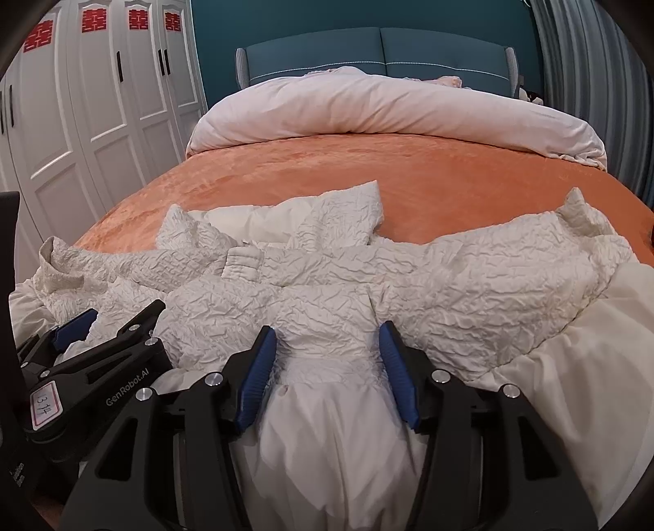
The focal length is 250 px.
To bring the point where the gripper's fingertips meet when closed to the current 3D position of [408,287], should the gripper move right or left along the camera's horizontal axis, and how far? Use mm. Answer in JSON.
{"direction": "right", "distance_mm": 38}

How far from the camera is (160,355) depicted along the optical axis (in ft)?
0.304

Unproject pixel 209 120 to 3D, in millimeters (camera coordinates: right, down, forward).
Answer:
(-436, -541, 743)

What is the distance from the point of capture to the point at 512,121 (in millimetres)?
488

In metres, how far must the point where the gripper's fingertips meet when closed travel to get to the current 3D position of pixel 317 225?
0.080

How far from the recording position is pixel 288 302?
12.5cm

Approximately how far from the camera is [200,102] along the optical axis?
1.485 m

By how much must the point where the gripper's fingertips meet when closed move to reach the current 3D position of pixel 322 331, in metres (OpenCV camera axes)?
(-0.003, -0.006, -0.015)

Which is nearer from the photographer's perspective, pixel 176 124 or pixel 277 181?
pixel 277 181

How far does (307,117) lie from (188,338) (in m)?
0.750

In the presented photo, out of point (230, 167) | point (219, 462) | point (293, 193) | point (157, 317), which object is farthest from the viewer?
point (230, 167)

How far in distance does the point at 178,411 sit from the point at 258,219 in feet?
0.557

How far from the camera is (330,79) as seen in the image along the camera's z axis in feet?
2.060

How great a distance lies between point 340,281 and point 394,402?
0.232ft

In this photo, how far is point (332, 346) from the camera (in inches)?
4.39

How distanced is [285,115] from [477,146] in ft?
1.880

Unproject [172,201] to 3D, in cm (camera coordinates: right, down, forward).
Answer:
(-30.3, -12.6, 41.2)

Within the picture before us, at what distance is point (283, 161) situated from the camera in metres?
0.499

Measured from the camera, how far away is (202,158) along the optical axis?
28.36 inches

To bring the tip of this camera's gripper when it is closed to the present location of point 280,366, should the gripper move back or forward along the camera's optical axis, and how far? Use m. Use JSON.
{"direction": "back", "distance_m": 0.024}

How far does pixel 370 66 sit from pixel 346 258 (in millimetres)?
1594

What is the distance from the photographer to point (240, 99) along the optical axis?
70.4 cm

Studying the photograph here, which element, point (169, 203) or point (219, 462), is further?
point (169, 203)

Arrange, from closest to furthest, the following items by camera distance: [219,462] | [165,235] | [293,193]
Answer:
[219,462] < [165,235] < [293,193]

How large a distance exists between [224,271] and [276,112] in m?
0.731

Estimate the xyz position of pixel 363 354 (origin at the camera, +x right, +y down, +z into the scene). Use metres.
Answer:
(0.016, 0.040, 0.107)
